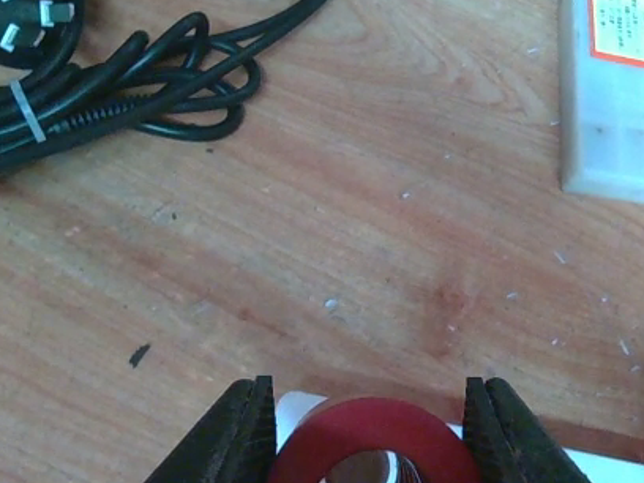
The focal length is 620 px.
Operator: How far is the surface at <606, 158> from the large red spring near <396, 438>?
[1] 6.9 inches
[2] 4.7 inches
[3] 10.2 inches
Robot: 1
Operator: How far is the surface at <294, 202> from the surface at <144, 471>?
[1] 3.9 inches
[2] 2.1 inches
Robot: 1
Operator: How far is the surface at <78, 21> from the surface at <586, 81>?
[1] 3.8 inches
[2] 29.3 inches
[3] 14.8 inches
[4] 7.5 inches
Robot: 4
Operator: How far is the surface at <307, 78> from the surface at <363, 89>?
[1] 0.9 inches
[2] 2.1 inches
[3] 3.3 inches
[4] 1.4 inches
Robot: 1
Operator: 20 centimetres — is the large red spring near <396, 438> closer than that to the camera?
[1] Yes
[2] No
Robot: 1
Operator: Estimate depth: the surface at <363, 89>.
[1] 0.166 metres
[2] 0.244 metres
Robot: 2
